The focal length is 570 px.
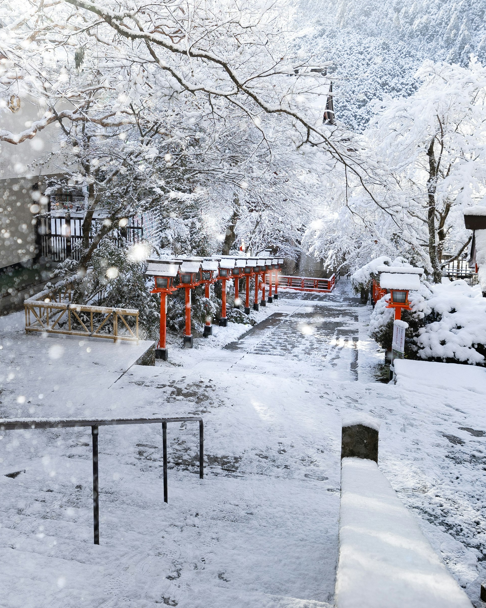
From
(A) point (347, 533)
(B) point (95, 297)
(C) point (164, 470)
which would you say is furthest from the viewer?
(B) point (95, 297)

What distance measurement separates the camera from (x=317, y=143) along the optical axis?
23.6 ft

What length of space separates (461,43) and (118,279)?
55.7 m

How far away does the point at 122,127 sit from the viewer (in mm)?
17376

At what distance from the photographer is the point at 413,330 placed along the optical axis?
48.3ft

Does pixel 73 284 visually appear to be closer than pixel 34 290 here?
Yes

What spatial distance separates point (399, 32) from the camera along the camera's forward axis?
63.7 metres

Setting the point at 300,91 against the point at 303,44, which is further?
the point at 303,44

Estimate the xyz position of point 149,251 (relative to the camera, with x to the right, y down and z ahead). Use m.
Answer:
(-3.19, -1.74, 18.69)

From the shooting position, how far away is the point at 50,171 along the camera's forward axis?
20149 mm

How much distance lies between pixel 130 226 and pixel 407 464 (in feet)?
51.6

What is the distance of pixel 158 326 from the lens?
1576 centimetres

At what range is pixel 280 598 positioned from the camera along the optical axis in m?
3.50

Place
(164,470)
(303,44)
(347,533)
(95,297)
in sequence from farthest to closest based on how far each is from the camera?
1. (303,44)
2. (95,297)
3. (164,470)
4. (347,533)

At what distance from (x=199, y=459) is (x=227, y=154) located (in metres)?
12.9

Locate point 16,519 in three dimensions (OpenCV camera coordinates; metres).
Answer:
(-1.97, 1.87, 4.66)

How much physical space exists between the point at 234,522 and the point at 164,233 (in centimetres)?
1789

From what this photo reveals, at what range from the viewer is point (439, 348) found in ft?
46.9

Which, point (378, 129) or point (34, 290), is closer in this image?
point (34, 290)

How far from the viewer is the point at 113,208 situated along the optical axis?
18.8m

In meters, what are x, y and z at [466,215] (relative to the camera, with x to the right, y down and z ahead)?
(1.53, -0.61, 4.18)

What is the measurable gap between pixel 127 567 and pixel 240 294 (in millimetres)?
21960

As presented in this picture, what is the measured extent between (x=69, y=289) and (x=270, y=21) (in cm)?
1273
